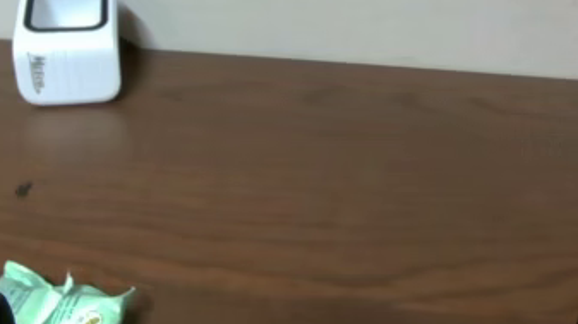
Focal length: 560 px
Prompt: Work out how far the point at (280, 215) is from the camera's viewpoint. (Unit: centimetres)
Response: 38.6 cm

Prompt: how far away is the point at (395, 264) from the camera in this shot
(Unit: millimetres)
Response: 351 mm

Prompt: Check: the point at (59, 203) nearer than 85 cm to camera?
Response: Yes

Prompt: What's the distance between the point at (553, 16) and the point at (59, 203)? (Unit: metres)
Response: 0.505 m

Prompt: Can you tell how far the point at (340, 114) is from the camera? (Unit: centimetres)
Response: 51.3 cm

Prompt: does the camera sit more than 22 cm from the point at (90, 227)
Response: Yes

